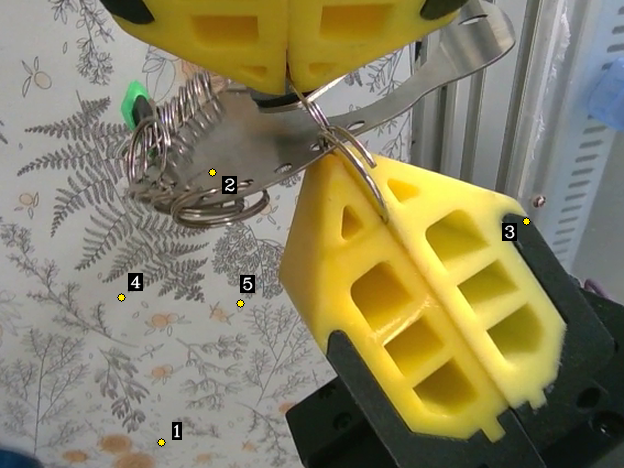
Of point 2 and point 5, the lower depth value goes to point 2.
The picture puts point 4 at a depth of 0.30 m.
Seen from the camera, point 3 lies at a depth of 0.09 m.
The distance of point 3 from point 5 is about 0.26 m.
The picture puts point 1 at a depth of 0.40 m.
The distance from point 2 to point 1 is 0.38 m.
